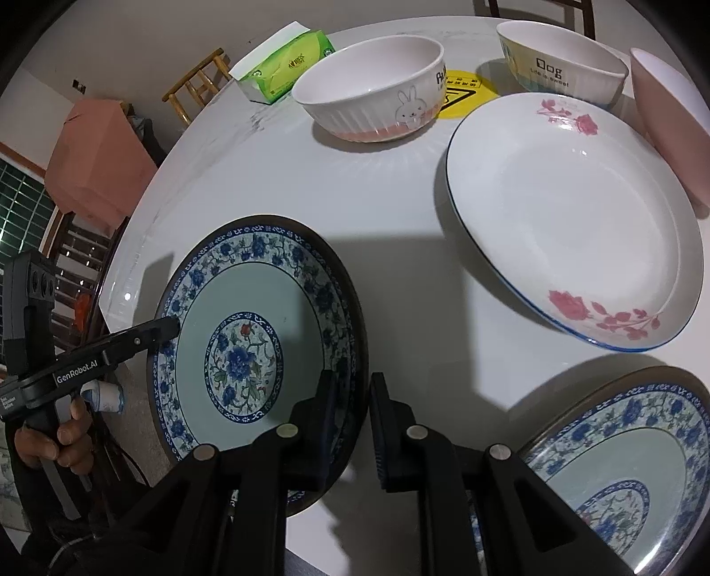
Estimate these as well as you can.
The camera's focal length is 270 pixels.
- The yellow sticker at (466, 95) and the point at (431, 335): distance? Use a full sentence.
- A straight line from the yellow sticker at (466, 95) to the point at (431, 335) would be 20.9 cm long.
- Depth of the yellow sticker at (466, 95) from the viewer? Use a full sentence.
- The distance between the lens and the yellow sticker at (466, 95) is 16.6 cm.
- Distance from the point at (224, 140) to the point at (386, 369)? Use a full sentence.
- From the point at (386, 369) to the point at (224, 140) it is 38.3 cm.
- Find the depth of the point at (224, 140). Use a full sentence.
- The z-distance from the camera to the point at (224, 140) is 31.2 cm.
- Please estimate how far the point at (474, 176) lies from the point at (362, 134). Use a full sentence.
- The estimated distance from the point at (362, 134) to the point at (474, 176) is 7.9 cm.
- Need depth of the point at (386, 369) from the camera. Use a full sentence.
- From the lens, the point at (386, 369) is about 13.6 cm away.
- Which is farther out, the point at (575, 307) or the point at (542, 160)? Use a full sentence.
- Of the point at (575, 307) and the point at (542, 160), the more remote from the camera is the point at (542, 160).
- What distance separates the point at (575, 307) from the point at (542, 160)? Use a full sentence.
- As the crow flies, the point at (575, 307) to the point at (542, 160) is 10.3 cm.
